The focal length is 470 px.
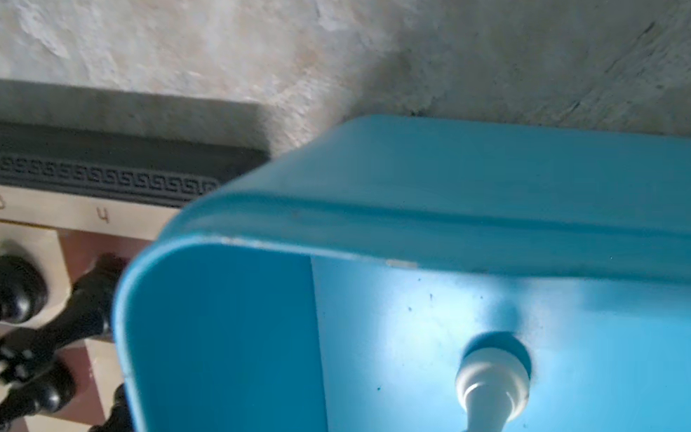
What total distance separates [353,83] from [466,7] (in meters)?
0.031

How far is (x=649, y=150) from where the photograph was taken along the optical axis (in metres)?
0.079

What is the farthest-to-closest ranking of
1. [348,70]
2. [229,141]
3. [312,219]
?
[229,141], [348,70], [312,219]

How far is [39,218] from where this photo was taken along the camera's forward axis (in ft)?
0.489

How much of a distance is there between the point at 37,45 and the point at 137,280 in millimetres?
105

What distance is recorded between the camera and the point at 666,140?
0.278 feet

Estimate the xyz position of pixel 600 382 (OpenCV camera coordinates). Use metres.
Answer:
(0.066, 0.041, 0.111)

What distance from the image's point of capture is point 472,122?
0.105 metres

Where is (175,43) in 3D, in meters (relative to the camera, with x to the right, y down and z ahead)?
(-0.039, -0.040, 0.133)

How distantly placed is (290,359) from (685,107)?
0.109m

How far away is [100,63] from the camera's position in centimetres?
14.5

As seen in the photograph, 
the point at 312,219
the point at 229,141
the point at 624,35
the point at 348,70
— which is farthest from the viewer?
the point at 229,141

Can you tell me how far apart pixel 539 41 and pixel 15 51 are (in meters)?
0.138

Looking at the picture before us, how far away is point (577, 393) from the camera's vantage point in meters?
0.114

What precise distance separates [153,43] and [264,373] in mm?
81

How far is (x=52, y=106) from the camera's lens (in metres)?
0.157

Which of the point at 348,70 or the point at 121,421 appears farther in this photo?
the point at 121,421

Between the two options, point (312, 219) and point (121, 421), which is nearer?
point (312, 219)

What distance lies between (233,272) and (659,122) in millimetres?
93

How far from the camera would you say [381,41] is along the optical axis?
110 millimetres

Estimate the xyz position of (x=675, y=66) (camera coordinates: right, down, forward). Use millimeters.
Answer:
(68, -29, 84)

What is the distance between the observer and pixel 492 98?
0.103 m
